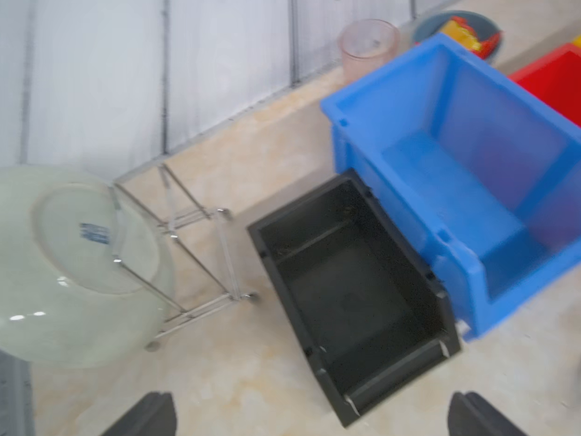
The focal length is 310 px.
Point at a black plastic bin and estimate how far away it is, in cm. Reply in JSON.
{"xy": [363, 297], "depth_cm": 31.8}
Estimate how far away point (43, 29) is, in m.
0.29
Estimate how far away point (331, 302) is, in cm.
32.1
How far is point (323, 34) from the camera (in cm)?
45.1
